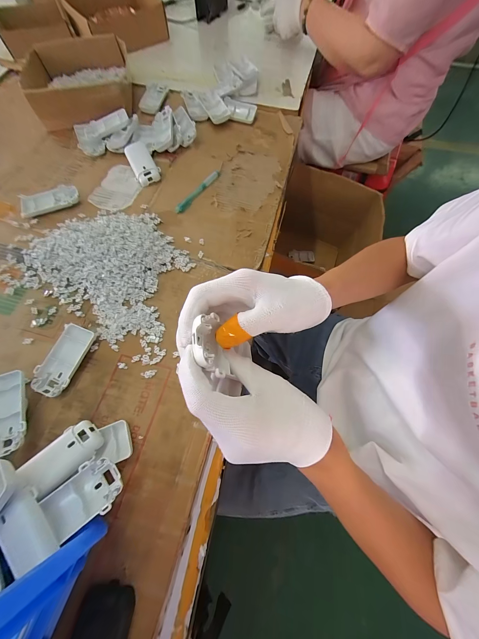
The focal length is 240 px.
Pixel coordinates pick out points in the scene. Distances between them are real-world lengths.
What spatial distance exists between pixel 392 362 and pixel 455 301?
129 millimetres

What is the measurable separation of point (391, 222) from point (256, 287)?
5.249 feet

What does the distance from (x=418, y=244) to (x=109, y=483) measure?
46.4cm

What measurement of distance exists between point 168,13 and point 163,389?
1.013 m

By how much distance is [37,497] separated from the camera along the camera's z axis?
0.246 meters

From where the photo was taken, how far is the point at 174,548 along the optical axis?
0.270m

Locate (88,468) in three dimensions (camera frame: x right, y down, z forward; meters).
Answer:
(-0.165, 0.163, 0.265)

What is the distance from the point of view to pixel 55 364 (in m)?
0.334

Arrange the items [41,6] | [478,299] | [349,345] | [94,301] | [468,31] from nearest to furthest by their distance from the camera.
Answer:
[478,299] → [94,301] → [349,345] → [468,31] → [41,6]

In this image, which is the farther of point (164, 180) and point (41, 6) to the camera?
point (41, 6)

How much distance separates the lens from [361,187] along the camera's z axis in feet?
2.223

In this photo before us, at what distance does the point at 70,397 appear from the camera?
12.78 inches

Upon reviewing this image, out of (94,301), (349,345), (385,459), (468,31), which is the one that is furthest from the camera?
(468,31)

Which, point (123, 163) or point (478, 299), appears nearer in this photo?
point (478, 299)

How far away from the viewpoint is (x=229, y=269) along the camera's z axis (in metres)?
0.406

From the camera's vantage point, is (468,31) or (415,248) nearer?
(415,248)

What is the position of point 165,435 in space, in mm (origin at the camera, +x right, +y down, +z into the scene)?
(-96, 150, 312)

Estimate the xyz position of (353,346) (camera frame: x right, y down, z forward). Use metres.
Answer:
(0.208, 0.050, 0.443)

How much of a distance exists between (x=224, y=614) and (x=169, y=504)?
299 mm

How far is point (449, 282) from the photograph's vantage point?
0.929 ft

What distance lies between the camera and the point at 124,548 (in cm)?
26.9

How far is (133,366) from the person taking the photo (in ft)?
1.124

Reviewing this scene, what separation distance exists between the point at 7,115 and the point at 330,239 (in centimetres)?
94.5
